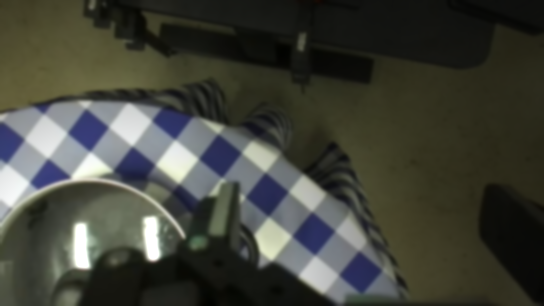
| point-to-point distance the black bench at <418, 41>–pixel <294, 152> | 86.8 cm |
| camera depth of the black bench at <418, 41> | 45.8 cm |
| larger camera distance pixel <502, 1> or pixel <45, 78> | Pixel <45, 78> |
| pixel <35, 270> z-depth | 57.8 cm |
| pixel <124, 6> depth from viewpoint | 48.1 cm |
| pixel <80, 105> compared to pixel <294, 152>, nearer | Pixel <80, 105> |
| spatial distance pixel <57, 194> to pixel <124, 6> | 23.9 cm |
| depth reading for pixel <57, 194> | 53.6 cm |
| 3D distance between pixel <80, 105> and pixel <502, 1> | 52.2 cm |
